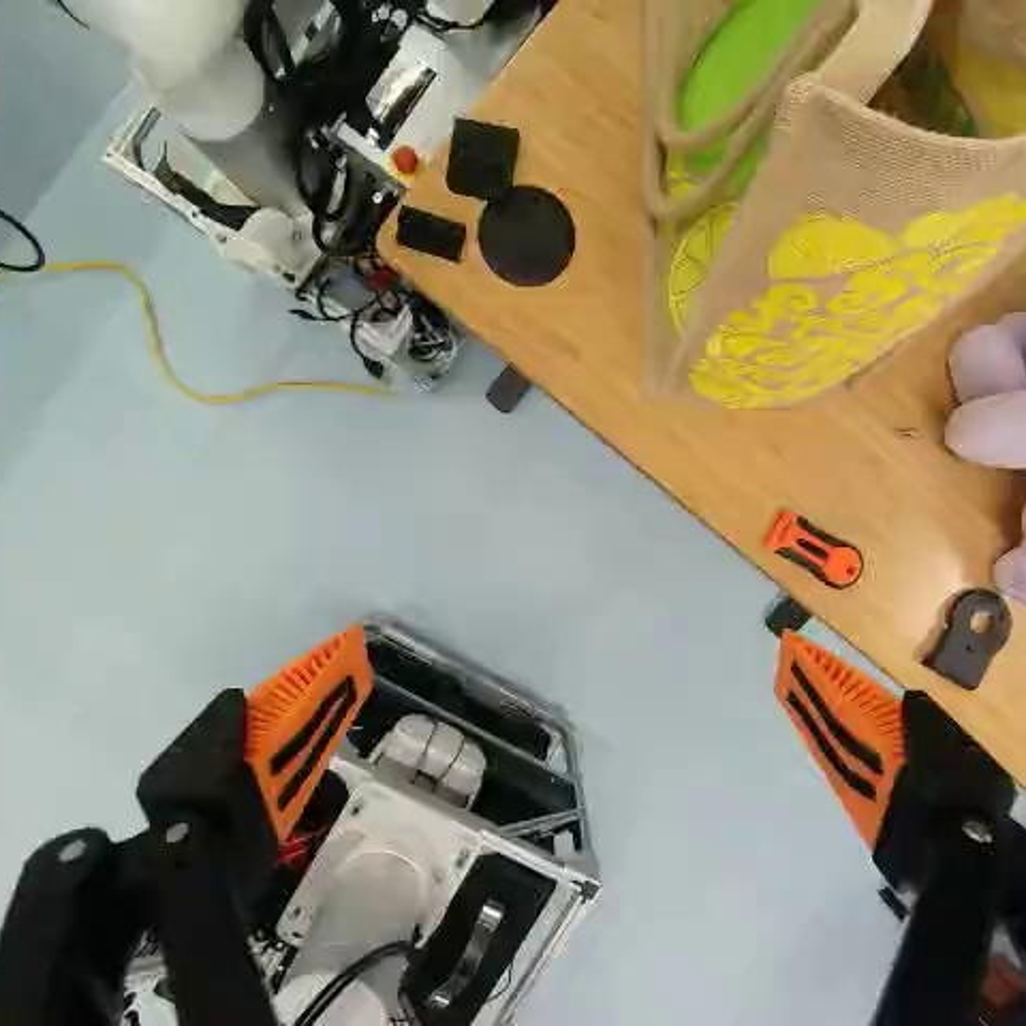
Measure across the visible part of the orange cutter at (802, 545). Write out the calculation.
Actual size ~ 11.0 cm
Opposite edges: (771, 528), (859, 576)
Apparent size = sqrt((859 - 771)**2 + (576 - 528)**2) = 100 px
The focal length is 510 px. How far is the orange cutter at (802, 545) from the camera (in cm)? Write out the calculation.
Distance = focal length * actual size / apparent size = 510 * 11.0 / 100 = 56.1 cm
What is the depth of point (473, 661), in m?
1.238
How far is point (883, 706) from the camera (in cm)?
13.3
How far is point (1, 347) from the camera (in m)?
1.113
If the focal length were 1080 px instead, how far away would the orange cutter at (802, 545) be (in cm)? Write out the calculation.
Distance = focal length * actual size / apparent size = 1080 * 11.0 / 100 = 118.8 cm
